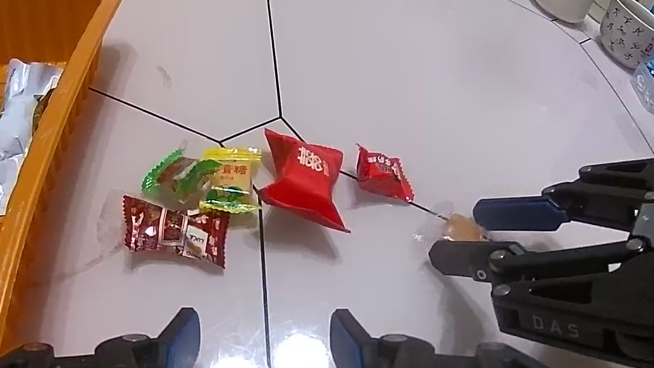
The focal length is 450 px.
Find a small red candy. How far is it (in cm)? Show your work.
Pixel: (381, 173)
Edges: (378, 195), (391, 156)
Span in pixels = √((391 − 378)² + (195 − 156)²) = 41 px
True span ≈ 2.3 cm
Depth = focal length × true span ÷ span in pixels = 450 × 2.3 ÷ 41 = 25.2 cm
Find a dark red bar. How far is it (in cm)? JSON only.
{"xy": [175, 237], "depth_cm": 21.2}
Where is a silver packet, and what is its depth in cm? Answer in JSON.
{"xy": [6, 140], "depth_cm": 22.6}
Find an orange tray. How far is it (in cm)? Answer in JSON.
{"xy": [48, 127], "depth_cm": 17.7}
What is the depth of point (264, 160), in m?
0.263
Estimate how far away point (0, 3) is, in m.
0.263
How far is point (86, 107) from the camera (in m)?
0.280
